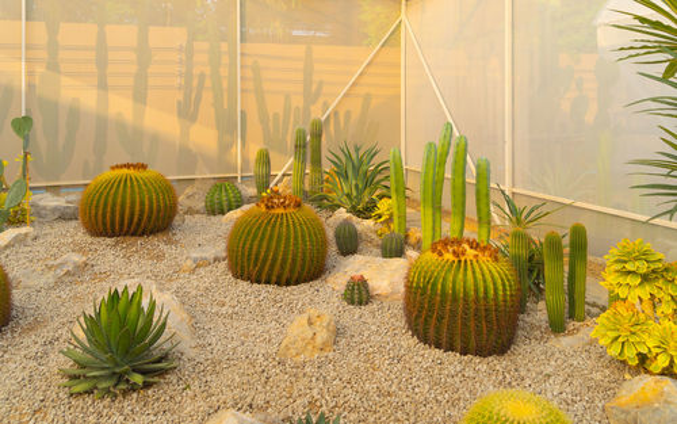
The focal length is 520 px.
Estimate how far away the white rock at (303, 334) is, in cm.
280.1
